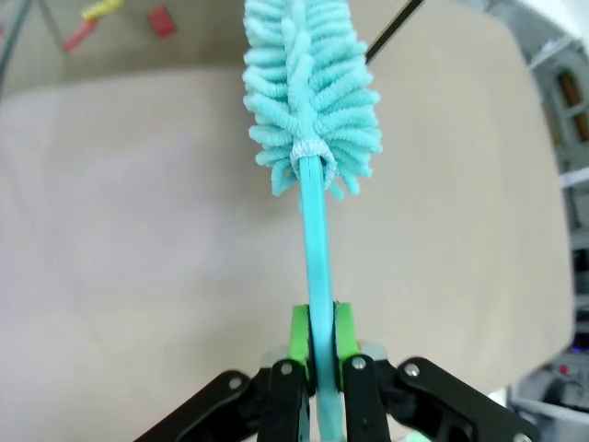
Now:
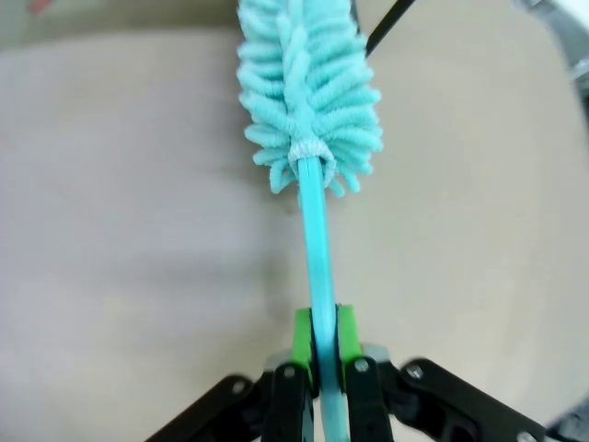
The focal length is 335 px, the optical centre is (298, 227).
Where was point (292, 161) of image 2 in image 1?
moved
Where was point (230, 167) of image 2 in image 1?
[260, 179]
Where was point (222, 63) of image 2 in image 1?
[241, 101]
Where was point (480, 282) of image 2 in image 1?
[455, 246]
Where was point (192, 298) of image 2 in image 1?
[244, 278]
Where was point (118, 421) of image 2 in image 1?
[192, 385]
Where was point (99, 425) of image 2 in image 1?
[177, 392]
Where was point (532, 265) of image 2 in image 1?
[498, 230]
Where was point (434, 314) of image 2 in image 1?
[421, 273]
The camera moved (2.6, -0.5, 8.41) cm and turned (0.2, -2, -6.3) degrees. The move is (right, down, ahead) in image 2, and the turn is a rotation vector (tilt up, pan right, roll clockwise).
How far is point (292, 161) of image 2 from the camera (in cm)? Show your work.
Same point in image 1: it moved, so can't triangulate
Depth by eye: about 14.2 cm
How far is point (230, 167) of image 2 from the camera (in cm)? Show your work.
Same point in image 1: (260, 179)
Lens distortion: small
With the camera's turn undone = (260, 179) rotated by (-0.2, 2, 6.3) degrees = (277, 177)
Disparity in x = 277 - 230 = 47 px
Pixels from centre = 277 - 298 = -21 px
Depth = (focal length * move right - pixels from centre * move ahead) / disparity = (335 * 2.6 - (-21) * 8.41) / 47 = (871 - (-176.61)) / 47 = 1047.61 / 47 = 22.3 cm
